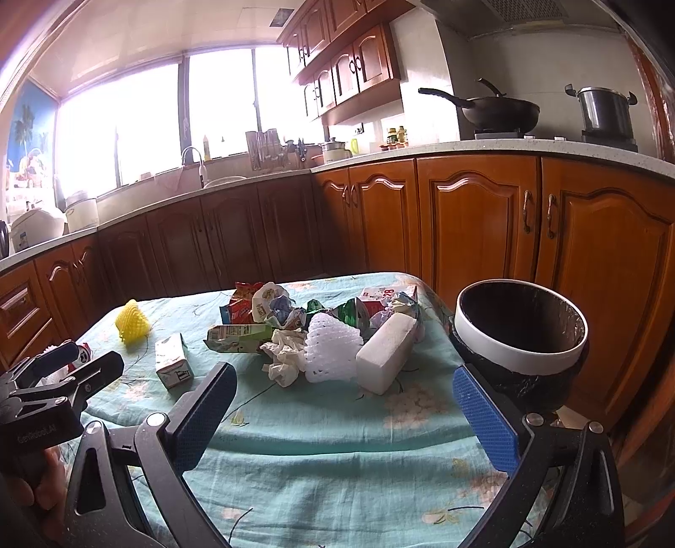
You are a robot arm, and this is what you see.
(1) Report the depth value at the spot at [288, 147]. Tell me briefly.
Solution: 1.637 m or so.
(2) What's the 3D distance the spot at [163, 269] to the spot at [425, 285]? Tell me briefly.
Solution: Estimated: 1.379 m.
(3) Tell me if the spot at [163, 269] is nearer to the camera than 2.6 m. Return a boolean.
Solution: true
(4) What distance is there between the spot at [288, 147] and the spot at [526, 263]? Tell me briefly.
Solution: approx 1.681 m
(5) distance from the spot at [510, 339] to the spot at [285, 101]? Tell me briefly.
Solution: It comes to 2.308 m.
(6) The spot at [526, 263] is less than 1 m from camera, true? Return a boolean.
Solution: true
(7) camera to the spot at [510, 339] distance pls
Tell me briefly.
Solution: Approximately 0.356 m.
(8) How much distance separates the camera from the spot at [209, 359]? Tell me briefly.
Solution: Its depth is about 0.302 m.
